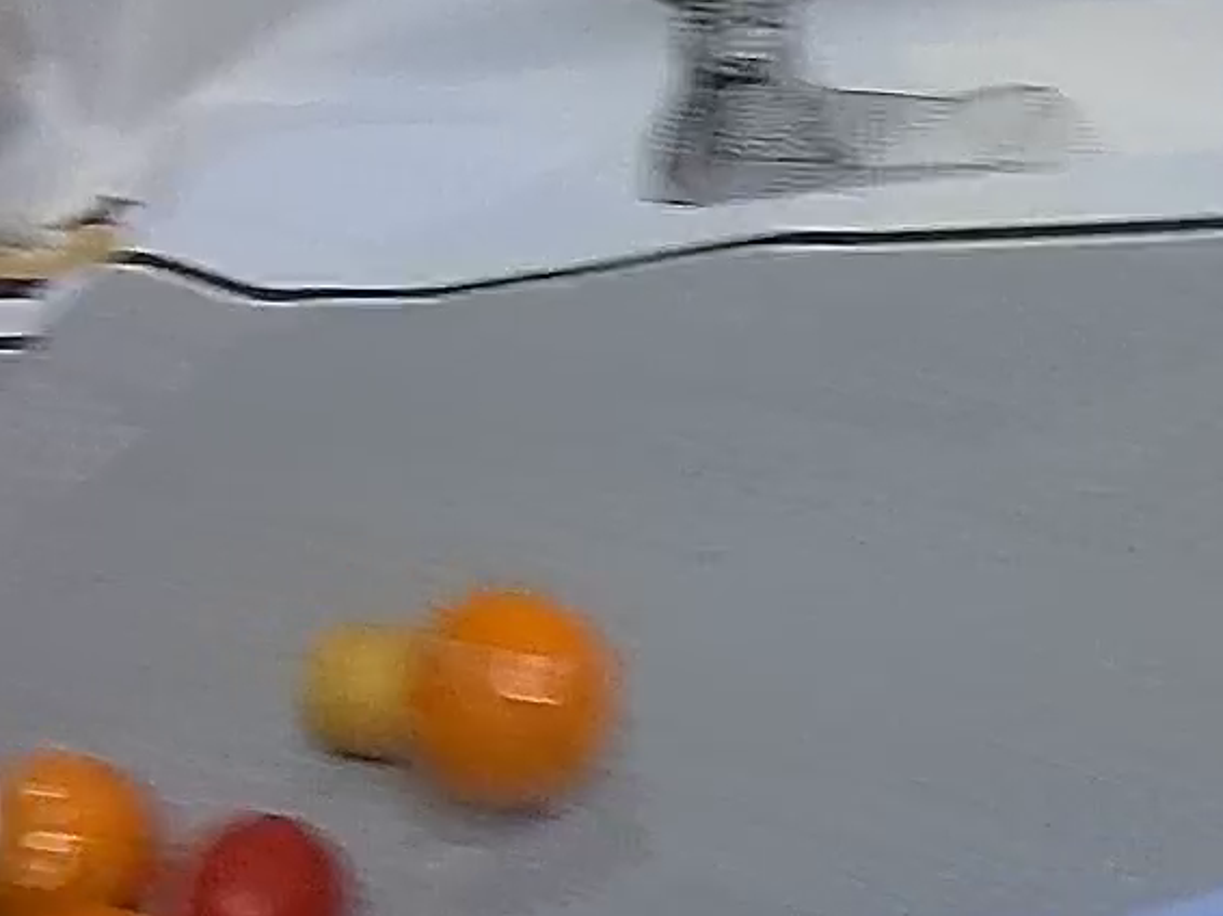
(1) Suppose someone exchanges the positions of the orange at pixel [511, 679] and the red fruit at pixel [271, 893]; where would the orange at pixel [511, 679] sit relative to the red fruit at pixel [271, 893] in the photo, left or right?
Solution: Left.
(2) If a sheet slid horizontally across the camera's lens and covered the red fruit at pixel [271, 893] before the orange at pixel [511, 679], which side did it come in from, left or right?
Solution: Left.
